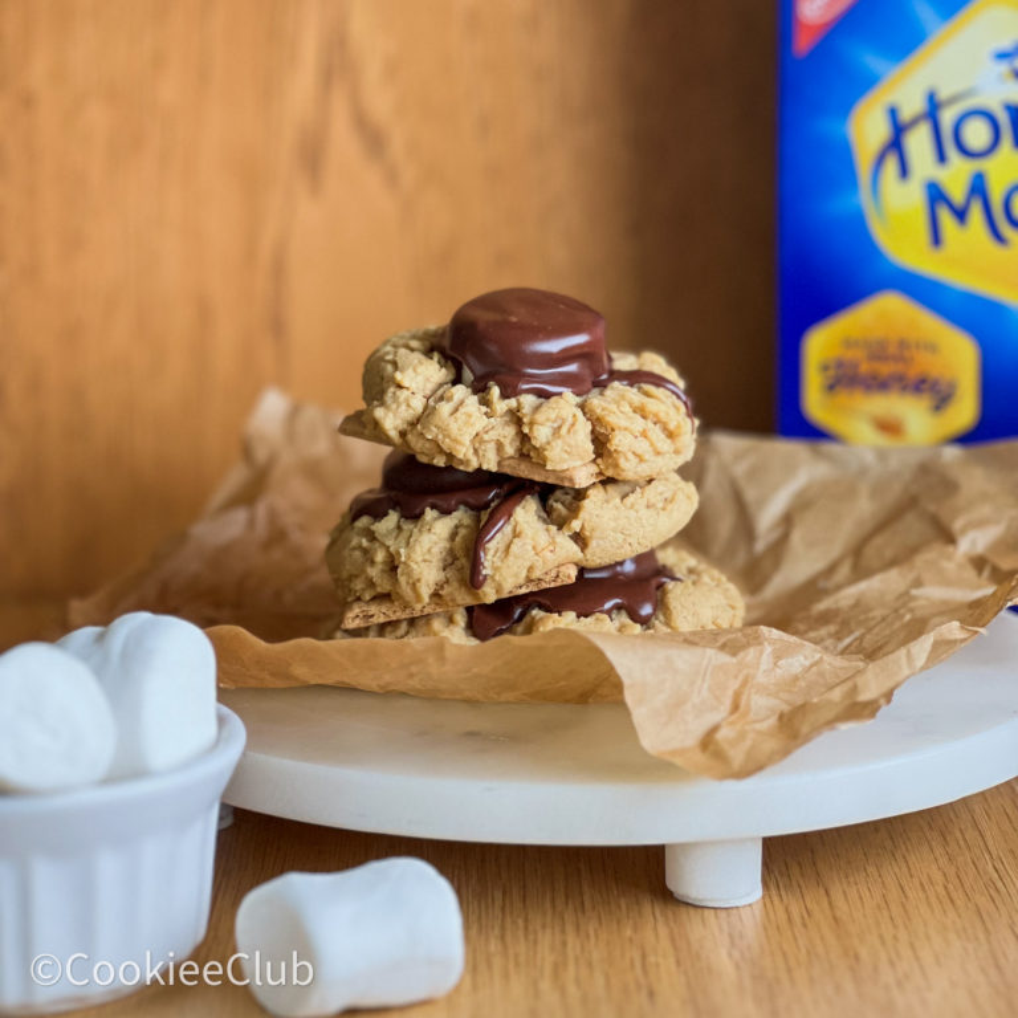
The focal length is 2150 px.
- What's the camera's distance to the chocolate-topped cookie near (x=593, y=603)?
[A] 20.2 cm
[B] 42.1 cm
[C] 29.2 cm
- [B]
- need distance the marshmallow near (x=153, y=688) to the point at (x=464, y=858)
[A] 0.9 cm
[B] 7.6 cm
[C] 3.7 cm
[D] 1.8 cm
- [B]
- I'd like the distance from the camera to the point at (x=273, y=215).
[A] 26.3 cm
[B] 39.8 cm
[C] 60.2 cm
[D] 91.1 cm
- [C]
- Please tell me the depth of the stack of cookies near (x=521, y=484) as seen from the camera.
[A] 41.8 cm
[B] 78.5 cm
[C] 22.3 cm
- [A]
